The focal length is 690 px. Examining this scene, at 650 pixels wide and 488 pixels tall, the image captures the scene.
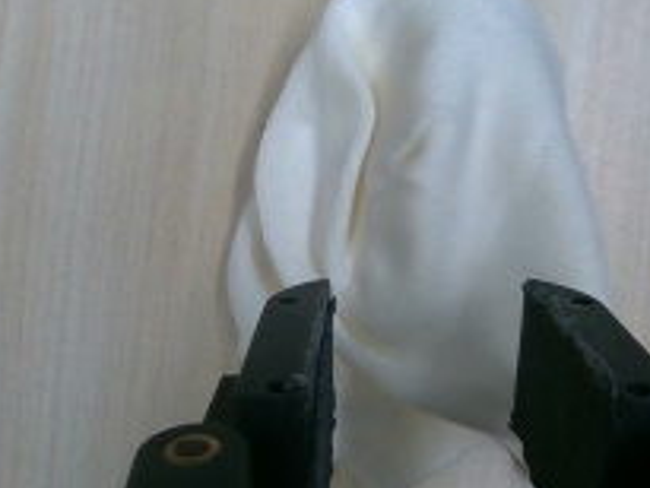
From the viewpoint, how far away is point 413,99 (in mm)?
112

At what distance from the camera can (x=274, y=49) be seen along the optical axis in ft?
0.49

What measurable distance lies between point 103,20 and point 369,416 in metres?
0.10

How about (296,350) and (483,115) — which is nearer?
(296,350)

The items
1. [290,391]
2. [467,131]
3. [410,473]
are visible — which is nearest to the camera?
[290,391]

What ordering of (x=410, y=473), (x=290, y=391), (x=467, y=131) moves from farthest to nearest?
(x=410, y=473) → (x=467, y=131) → (x=290, y=391)

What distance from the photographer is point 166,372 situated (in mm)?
147

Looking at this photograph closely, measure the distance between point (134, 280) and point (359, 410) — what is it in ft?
0.18

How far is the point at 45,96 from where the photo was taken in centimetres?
14.9

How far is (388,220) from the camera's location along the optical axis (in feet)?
0.38

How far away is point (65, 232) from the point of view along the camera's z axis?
148 mm

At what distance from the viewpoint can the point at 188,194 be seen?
0.488 feet

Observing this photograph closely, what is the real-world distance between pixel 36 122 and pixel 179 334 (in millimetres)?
53

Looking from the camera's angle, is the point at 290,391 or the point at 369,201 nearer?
the point at 290,391

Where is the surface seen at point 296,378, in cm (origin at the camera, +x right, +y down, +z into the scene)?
(-0.3, 1.5, 7.4)

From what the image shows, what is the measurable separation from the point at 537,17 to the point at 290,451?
11.4 centimetres

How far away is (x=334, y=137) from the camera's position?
120 millimetres

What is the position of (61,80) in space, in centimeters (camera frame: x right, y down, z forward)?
(-5.5, -3.4, 15.0)

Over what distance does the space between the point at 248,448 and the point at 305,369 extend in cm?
1.1

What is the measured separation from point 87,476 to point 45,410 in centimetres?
1.7

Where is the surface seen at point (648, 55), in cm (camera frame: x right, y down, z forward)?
(7.1, -4.2, 15.0)

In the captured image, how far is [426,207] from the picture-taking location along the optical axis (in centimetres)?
11.1

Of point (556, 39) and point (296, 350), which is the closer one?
point (296, 350)
